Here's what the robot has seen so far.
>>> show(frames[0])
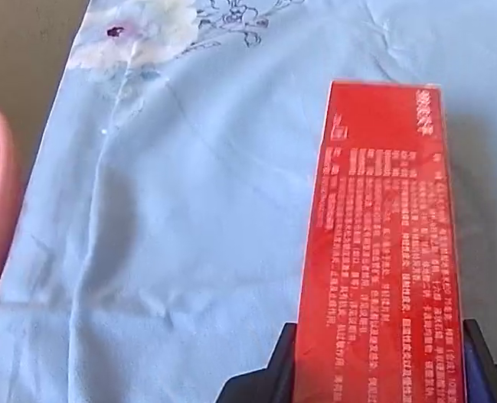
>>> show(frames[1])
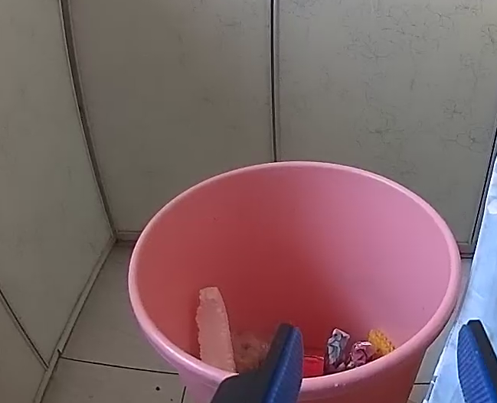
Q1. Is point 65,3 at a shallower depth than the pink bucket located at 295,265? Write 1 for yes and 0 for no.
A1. 0

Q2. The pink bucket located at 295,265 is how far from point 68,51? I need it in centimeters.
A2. 62.0 cm

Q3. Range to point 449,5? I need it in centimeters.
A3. 64.2 cm

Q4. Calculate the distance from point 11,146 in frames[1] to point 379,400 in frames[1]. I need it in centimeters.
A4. 65.0 cm

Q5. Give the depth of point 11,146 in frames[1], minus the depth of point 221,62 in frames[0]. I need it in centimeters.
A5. 44.0 cm

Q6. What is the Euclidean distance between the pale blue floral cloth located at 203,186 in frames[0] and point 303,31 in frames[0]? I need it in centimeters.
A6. 11.3 cm

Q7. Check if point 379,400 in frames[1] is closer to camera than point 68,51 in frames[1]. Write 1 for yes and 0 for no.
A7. 1

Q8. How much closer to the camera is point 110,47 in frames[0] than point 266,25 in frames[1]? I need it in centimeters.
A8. 47.2 cm

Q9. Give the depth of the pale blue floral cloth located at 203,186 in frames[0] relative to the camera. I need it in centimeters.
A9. 18.7 cm

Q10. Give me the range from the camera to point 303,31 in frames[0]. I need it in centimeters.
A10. 24.5 cm

